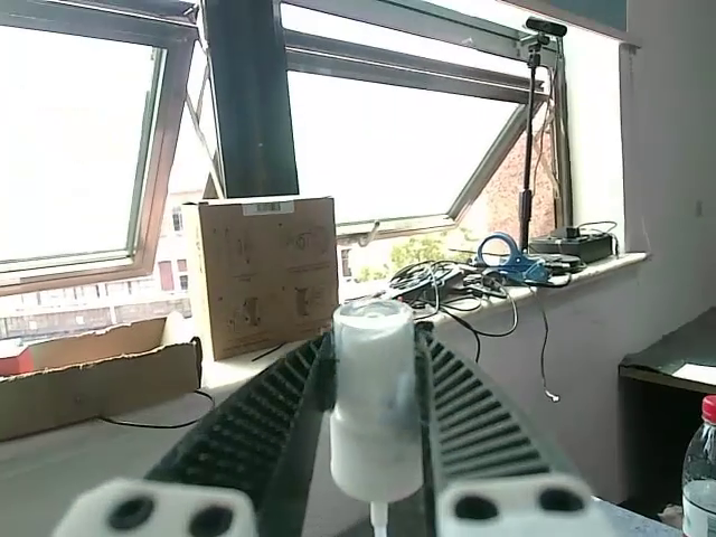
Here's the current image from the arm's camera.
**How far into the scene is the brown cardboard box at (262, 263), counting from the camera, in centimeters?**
60.7

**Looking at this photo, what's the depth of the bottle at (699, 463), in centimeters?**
48.0

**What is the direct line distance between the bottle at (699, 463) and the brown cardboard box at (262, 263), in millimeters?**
497

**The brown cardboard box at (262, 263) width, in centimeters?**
18.5

